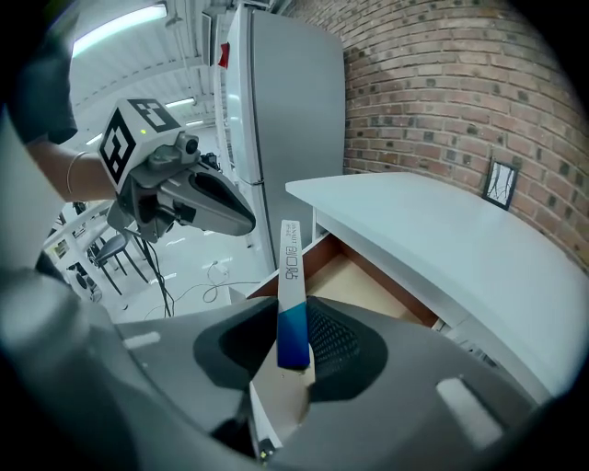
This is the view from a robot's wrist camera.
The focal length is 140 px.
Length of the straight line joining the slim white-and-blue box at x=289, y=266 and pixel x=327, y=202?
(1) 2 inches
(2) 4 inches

2

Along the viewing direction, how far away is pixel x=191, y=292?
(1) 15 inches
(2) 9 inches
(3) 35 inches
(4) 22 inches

3

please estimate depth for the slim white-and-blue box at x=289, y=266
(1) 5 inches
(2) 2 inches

1

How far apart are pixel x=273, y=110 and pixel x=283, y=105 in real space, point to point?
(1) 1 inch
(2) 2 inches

2

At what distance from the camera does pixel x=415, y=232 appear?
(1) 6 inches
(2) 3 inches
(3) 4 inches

3

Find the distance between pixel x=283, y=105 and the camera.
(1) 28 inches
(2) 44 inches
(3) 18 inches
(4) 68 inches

3

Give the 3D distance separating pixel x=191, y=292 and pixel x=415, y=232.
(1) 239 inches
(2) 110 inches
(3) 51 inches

3

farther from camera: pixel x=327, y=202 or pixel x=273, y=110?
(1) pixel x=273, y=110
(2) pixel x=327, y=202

1

